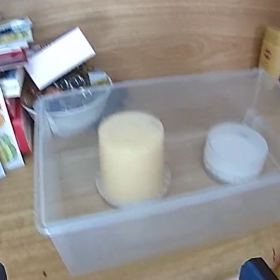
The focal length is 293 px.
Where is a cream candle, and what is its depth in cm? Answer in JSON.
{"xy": [131, 157], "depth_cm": 22.4}
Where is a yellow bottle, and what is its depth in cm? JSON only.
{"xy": [274, 53], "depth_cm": 37.0}
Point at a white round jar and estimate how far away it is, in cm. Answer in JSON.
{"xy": [236, 153], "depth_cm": 26.5}
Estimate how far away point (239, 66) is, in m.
0.43
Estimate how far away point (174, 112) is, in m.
0.32
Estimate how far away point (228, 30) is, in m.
0.38
